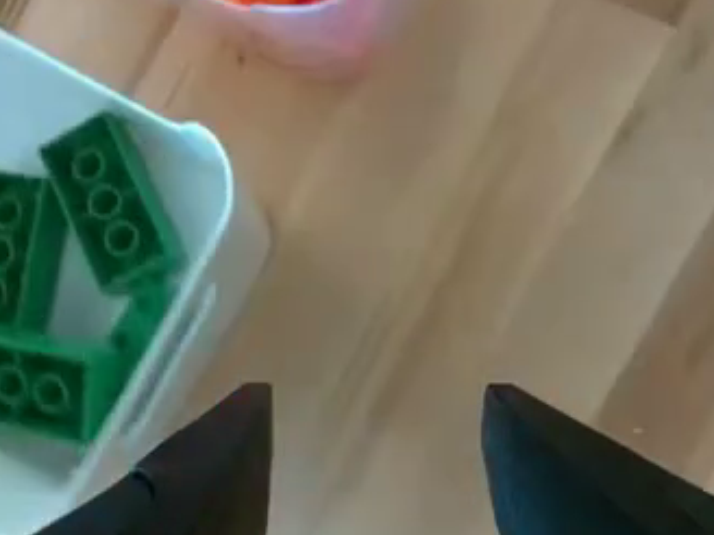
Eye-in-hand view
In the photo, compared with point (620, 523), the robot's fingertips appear higher.
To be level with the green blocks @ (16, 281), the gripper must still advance 166 mm.
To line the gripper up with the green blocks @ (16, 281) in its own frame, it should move 132 mm to the left and 33 mm down.
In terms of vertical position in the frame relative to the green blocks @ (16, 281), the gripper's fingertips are further down.
